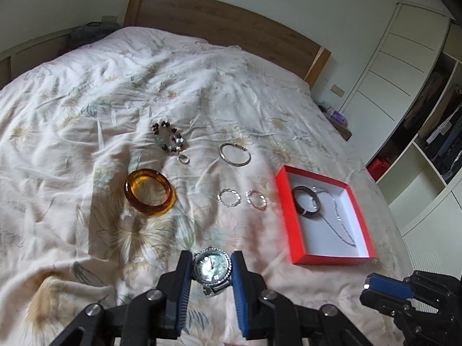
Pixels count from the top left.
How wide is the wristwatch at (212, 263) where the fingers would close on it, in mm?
Approximately 23 millimetres
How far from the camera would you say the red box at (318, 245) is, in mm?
Approximately 346 millimetres
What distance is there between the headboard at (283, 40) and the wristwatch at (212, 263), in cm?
Approximately 198.7 centimetres
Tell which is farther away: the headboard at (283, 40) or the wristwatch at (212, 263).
The headboard
